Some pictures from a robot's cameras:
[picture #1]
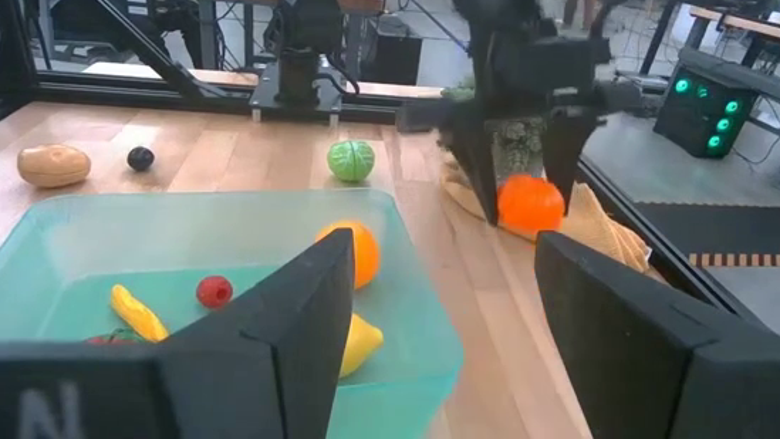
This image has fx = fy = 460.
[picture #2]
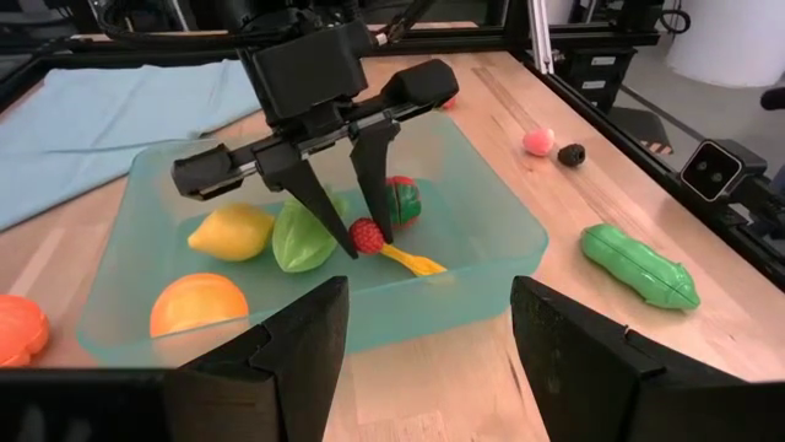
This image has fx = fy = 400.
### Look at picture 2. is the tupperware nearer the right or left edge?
right

